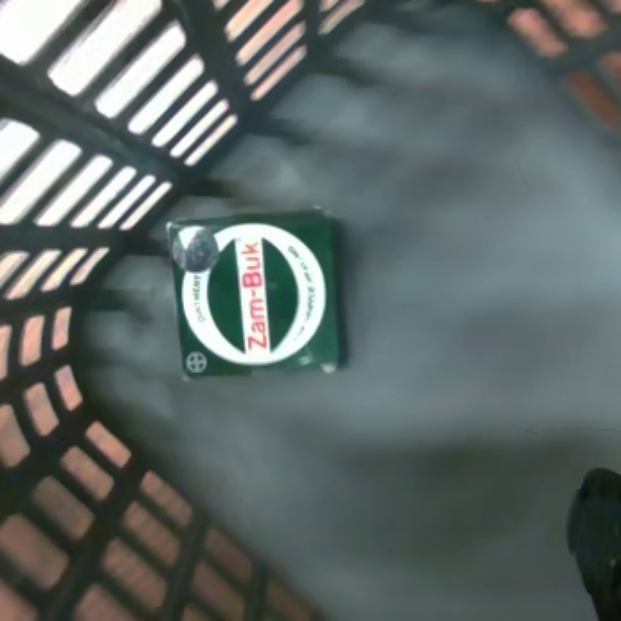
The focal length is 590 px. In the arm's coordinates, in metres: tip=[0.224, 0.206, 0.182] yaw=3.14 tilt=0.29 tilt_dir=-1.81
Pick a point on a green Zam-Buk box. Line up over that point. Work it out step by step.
Green Zam-Buk box: at (258, 297)
Spot straight below the gripper: (257, 319)
Error right in the picture ≈ 0.001 m
Error up in the picture ≈ 0.009 m
Picture right, in the arm's axes = (cos(yaw), sin(yaw)) = (cos(3.14), sin(3.14)) = (-1.000, 0.002)
Picture up, in the arm's axes = (-sin(yaw), cos(yaw)) = (-0.002, -1.000)
Move = error right × picture right + error up × picture up = 0.001 × (-1.000, 0.002) + 0.009 × (-0.002, -1.000) = (-0.001, -0.009) m
Target = tip + move = (0.224, 0.206) + (-0.001, -0.009) = (0.223, 0.197) m
Distance to move = √((-0.001)² + (-0.009)²) = 0.009 m
Lined up to begin with (within 0.02 m)? 0.009 < 0.02, so yes
